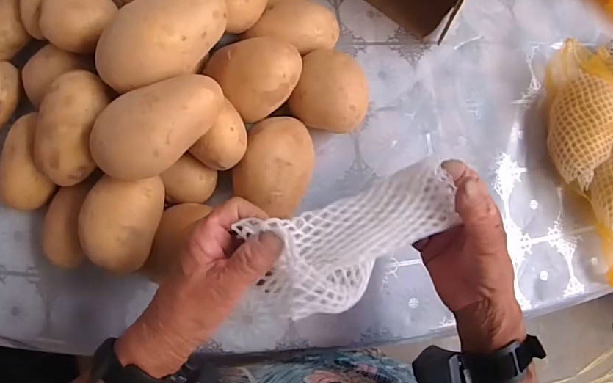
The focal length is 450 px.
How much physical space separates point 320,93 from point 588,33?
1.440 ft

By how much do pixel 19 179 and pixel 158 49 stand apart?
0.653 feet

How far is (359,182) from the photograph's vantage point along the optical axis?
1.566 ft

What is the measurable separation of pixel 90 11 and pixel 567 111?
528 millimetres

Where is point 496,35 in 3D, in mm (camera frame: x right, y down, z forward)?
(258, -198, 539)

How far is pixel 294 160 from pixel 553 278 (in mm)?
337

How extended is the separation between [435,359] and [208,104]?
27.4 centimetres

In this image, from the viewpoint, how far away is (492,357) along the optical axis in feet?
1.07

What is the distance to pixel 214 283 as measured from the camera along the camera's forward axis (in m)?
0.29

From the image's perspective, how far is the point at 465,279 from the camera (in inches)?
13.25

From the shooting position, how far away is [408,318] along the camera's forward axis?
444 millimetres

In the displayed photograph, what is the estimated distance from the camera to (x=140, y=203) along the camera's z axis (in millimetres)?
356

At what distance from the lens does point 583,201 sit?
1.611 feet

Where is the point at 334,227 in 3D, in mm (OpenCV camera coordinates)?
(21, 27, 331)

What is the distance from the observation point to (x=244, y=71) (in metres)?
0.40

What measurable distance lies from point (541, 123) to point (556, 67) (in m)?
0.09

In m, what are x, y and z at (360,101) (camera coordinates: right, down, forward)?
(0.054, -0.088, 0.440)

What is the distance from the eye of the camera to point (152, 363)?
0.29 metres
